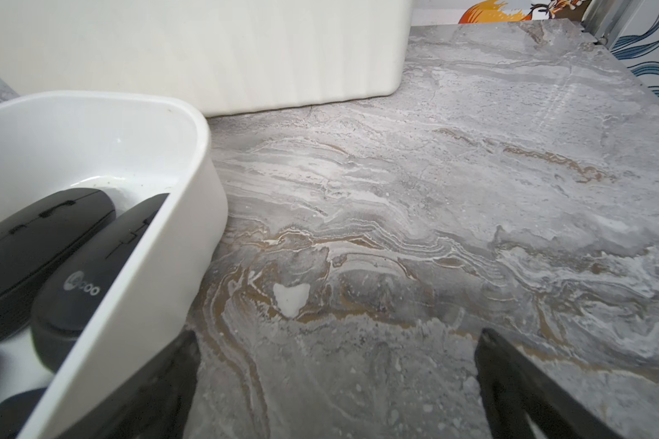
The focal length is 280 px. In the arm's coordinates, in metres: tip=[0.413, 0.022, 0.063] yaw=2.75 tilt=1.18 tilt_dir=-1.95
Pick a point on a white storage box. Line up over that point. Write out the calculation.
White storage box: pixel (128, 145)
Going straight down, the gripper lands at: (345, 376)
Offset right in the picture ≈ -0.147 m
Offset up in the picture ≈ 0.119 m
Picture right, in the arm's axes = (cos(yaw), sin(yaw)) = (cos(2.75), sin(2.75)) = (-0.924, 0.382)
Picture up, in the arm's axes = (-sin(yaw), cos(yaw)) = (-0.382, -0.924)
Move = offset right · picture right + offset up · picture up = -0.147 · (-0.924, 0.382) + 0.119 · (-0.382, -0.924) = (0.090, -0.166) m
Goal = tip + move = (0.413, 0.022) + (0.090, -0.166) = (0.503, -0.144) m
Length of the move = √(0.090² + (-0.166)²) = 0.189 m
Lined up before the move (within 0.02 m)? 0.189 ≥ 0.02, so no
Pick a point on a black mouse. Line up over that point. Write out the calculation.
Black mouse: pixel (74, 288)
Going straight down, the gripper lands at: (345, 376)
Offset right in the picture ≈ -0.121 m
Offset up in the picture ≈ 0.026 m
Picture right, in the arm's axes = (cos(yaw), sin(yaw)) = (cos(2.75), sin(2.75)) = (-0.924, 0.382)
Picture up, in the arm's axes = (-sin(yaw), cos(yaw)) = (-0.382, -0.924)
Move = offset right · picture right + offset up · picture up = -0.121 · (-0.924, 0.382) + 0.026 · (-0.382, -0.924) = (0.102, -0.070) m
Goal = tip + move = (0.413, 0.022) + (0.102, -0.070) = (0.515, -0.048) m
Length of the move = √(0.102² + (-0.070)²) = 0.124 m
Lined up before the move (within 0.02 m)? 0.124 ≥ 0.02, so no
